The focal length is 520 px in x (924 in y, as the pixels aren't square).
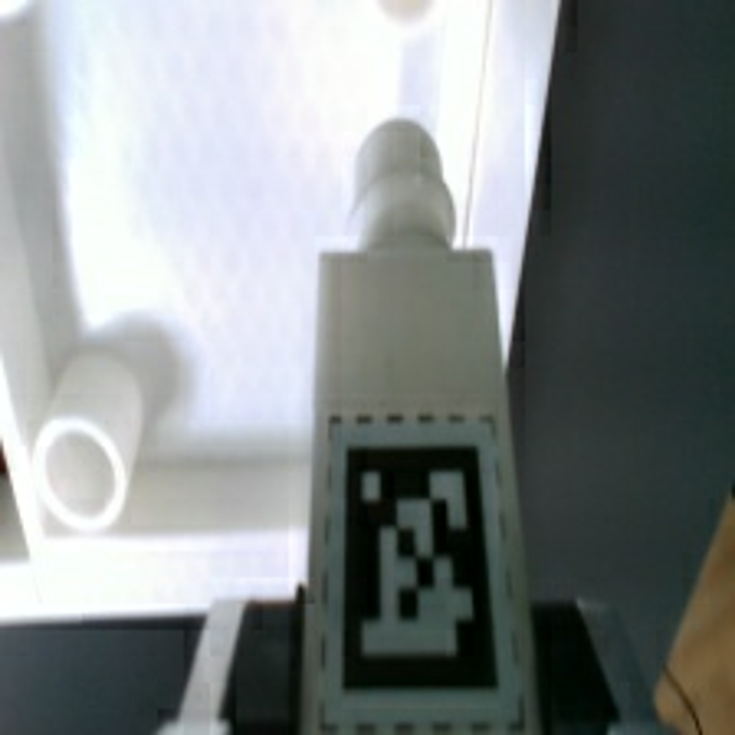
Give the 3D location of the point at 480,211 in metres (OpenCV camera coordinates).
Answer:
(0.037, -0.029, 0.177)

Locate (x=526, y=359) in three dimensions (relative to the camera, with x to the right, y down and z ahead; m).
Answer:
(0.069, -0.001, 0.234)

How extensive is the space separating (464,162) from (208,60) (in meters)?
0.089

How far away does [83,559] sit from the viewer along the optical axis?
0.210 metres

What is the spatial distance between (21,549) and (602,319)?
0.821 feet

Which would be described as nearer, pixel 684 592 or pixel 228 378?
pixel 228 378

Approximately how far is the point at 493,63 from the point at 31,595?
0.703 ft

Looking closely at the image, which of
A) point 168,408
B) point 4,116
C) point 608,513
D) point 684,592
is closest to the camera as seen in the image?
point 4,116

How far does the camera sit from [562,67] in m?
0.192

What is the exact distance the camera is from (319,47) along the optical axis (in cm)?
18.0

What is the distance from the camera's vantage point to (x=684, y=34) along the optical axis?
0.633 feet

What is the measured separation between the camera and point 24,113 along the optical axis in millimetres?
177

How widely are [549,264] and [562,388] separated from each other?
40mm

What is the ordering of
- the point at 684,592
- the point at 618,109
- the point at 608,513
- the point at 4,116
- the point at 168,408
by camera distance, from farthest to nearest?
1. the point at 684,592
2. the point at 608,513
3. the point at 168,408
4. the point at 618,109
5. the point at 4,116

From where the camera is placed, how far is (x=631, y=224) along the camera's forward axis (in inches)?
8.54

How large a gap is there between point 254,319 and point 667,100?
0.555ft

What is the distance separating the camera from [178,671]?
280 millimetres

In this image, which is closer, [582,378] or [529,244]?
[529,244]

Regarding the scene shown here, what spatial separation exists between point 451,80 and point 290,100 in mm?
57

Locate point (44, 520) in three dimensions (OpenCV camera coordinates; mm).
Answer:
(-127, 35, 201)

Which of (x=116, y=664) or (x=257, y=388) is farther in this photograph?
(x=116, y=664)

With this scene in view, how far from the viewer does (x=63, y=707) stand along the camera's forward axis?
11.05 inches

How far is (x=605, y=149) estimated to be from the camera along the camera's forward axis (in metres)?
0.205
